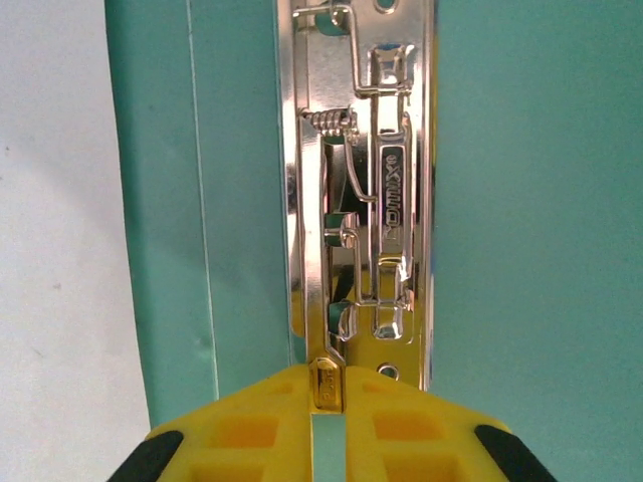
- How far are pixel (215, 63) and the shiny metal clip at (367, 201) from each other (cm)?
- Around 4.8 centimetres.
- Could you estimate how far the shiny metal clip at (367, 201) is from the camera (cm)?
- The depth is 8.3 centimetres.
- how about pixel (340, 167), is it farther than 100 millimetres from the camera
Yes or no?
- no
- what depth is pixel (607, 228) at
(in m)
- Roughly 0.092 metres from the viewpoint.
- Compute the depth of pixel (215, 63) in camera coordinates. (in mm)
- Maybe 92 millimetres.
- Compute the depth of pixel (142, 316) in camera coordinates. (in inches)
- Somewhere near 4.0 inches.
